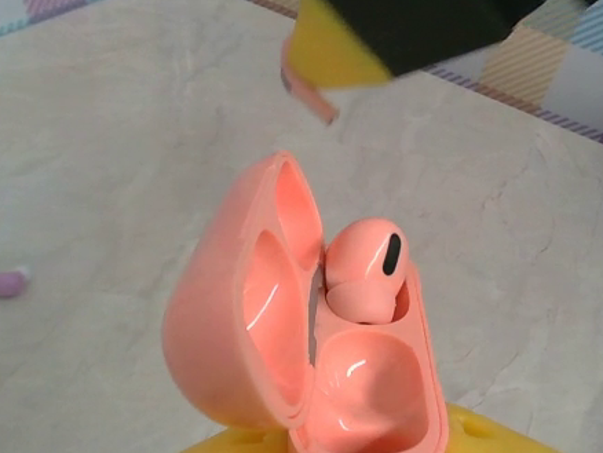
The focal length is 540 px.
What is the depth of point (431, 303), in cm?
41.2
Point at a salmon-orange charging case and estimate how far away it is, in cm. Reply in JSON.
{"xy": [362, 413], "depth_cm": 7.7}
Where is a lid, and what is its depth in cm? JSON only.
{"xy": [237, 320], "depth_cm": 5.9}
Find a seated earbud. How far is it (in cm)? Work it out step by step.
Position in the image: (366, 259)
Endpoints: (366, 219), (366, 322)
Size in the image = 322 - 219 = 103 px
Physical size: about 1.9 cm
Depth = focal length * physical size / size in the image = 540 * 1.9 / 103 = 10.0 cm
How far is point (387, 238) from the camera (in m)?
0.095
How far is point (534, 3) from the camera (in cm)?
14.1
